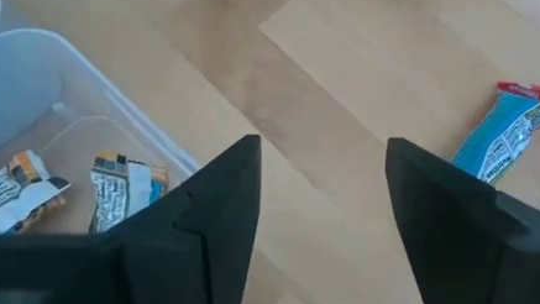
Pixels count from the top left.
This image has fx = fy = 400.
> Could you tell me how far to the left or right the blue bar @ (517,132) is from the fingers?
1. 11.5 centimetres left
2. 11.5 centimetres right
2. 11.5 centimetres right
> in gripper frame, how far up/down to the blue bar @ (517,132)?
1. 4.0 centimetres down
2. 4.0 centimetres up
1. 4.0 centimetres down
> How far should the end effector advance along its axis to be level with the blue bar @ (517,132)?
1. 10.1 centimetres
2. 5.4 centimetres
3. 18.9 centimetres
1. 10.1 centimetres
